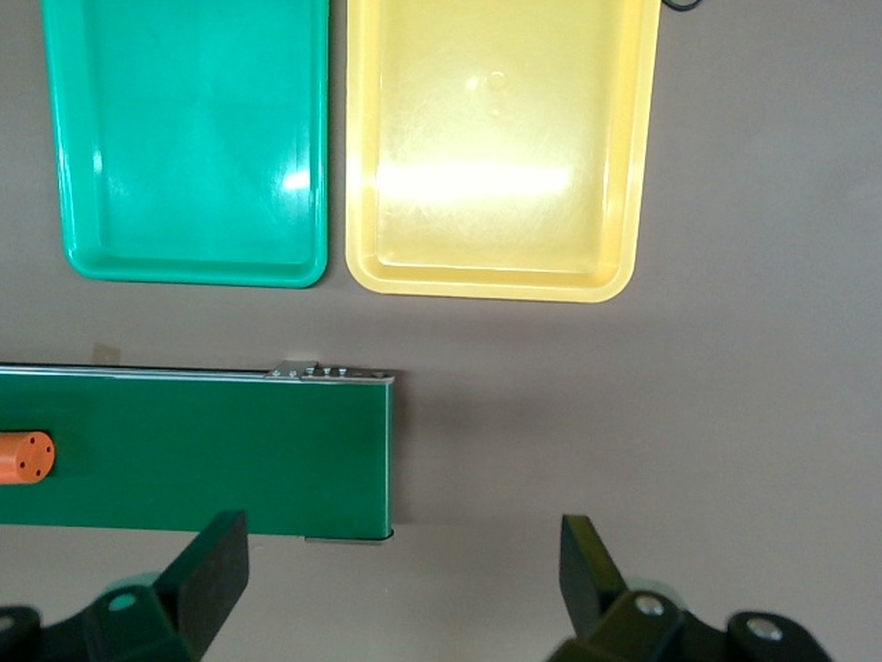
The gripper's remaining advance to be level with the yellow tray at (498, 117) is 354mm.
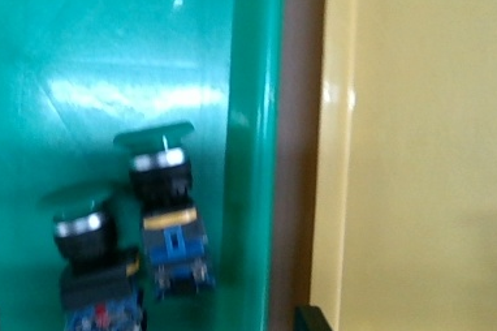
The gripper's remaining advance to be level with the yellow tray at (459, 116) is 107mm.
